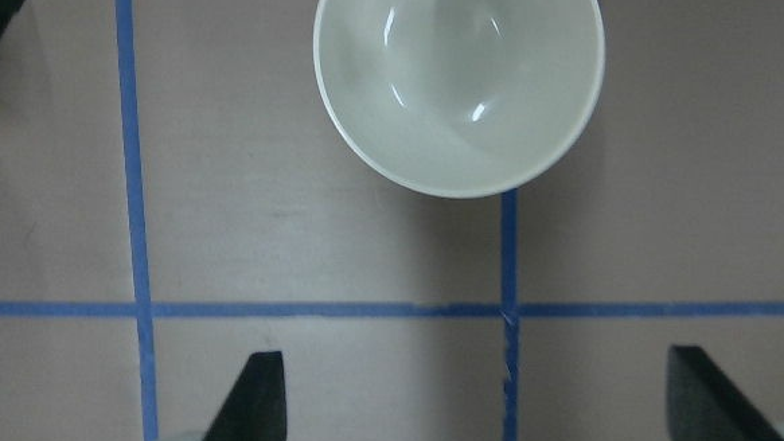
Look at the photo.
hand lined up w/ the bowl seen at (460,38) to within 0.044 metres? Yes or no? no
What's the approach-axis offset to the bowl seen at (460,38) from the fingertips? 0.224 metres from the fingertips.
